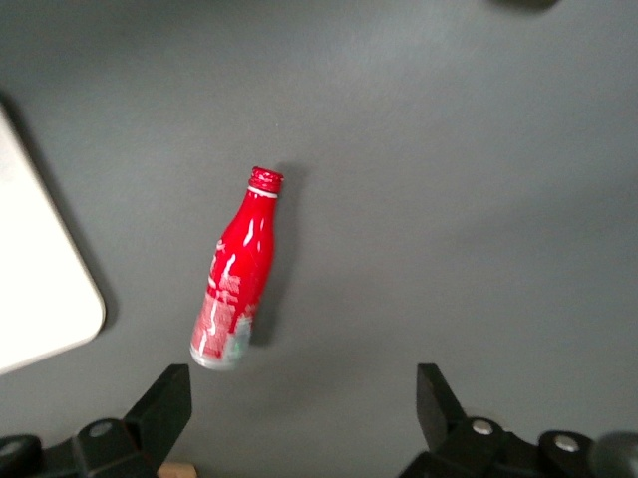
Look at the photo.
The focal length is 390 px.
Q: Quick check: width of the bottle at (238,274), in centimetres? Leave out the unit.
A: 4.9
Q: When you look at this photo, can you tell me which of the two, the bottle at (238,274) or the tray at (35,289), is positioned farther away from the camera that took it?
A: tray
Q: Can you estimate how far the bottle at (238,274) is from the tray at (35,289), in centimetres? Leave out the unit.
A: 22.6
